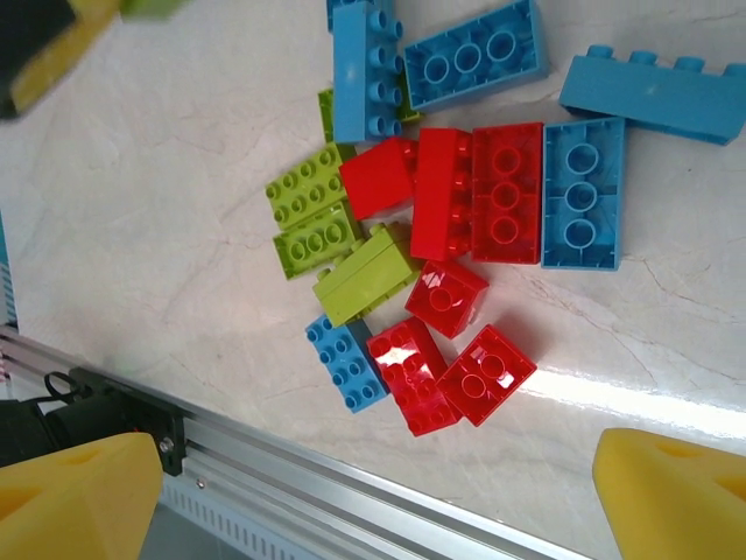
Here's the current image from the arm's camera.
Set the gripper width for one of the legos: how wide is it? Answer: Somewhere near 28 millimetres.
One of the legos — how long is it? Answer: It's about 63 millimetres long.
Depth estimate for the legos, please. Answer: Depth: 227 millimetres.
